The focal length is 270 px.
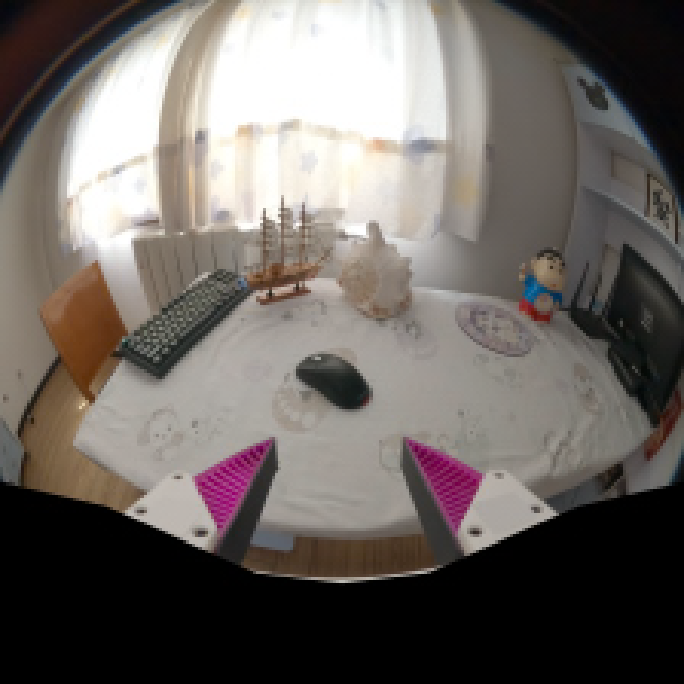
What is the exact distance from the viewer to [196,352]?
440mm

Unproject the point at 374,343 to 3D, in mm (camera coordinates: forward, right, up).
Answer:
(512, 61, -5)

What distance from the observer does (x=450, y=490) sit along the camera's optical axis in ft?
0.29

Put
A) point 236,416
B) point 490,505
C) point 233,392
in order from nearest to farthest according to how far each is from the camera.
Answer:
point 490,505, point 236,416, point 233,392

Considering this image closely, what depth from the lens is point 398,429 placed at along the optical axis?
361mm

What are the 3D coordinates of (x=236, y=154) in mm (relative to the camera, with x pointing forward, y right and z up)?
(630, -330, 583)

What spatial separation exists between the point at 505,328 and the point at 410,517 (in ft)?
1.75

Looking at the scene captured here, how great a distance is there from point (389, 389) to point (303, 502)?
0.738 feet

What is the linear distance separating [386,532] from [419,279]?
89.0 centimetres

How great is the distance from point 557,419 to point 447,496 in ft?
1.55

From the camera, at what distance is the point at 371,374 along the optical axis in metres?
0.45

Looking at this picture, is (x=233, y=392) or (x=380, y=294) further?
(x=380, y=294)

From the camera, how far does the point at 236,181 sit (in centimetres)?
70.1

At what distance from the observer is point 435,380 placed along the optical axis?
0.44 metres

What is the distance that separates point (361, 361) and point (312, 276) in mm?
276

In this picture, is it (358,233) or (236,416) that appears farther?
(358,233)

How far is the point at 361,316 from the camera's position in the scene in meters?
0.59

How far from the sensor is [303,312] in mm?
575

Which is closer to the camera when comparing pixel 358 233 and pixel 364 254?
pixel 364 254

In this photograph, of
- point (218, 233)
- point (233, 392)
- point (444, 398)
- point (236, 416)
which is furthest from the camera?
point (218, 233)

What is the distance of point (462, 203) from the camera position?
73.0cm

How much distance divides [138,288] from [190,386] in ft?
3.75

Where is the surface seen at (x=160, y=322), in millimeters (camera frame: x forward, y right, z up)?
(436, -358, 37)
